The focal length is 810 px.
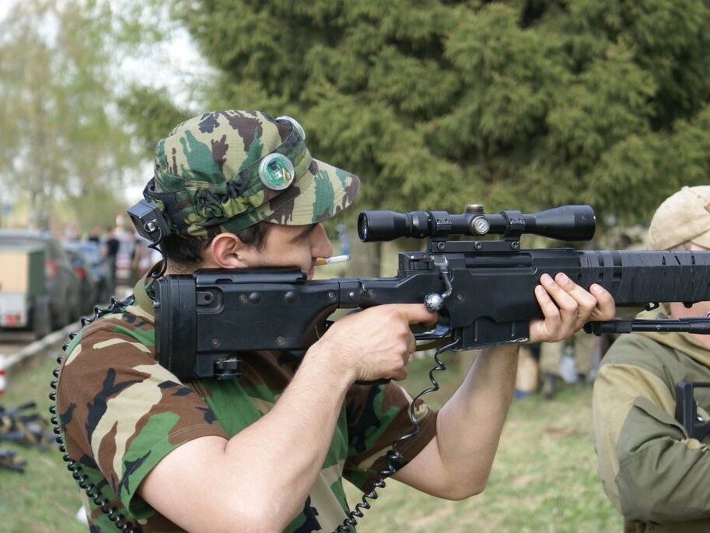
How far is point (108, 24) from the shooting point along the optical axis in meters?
21.3

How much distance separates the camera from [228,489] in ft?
5.97

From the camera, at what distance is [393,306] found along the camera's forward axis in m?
2.35

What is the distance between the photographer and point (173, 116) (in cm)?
1130

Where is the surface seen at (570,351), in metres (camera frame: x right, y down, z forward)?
(3.21, 1.26, 12.09)

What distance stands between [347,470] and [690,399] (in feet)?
4.68

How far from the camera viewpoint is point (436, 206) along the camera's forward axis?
955 cm

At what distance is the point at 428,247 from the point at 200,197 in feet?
2.32

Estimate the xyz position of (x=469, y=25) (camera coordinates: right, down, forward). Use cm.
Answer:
(129, -271, 915)

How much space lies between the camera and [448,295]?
243 centimetres

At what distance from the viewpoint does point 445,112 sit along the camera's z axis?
33.3ft

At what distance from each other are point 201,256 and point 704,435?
2112 millimetres

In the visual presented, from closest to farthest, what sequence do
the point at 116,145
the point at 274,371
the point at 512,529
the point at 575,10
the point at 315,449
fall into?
the point at 315,449, the point at 274,371, the point at 512,529, the point at 575,10, the point at 116,145

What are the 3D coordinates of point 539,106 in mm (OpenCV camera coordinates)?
(2124, -1837, 9360)

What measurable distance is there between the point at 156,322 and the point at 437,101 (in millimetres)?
8198

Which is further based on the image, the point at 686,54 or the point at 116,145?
the point at 116,145

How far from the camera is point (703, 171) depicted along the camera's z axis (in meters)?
9.39

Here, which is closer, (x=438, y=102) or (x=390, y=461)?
(x=390, y=461)

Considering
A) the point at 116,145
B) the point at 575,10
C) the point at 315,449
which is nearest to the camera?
the point at 315,449

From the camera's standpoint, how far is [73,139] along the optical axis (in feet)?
138

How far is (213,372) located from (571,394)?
10045 mm

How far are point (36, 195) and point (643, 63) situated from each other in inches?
1596
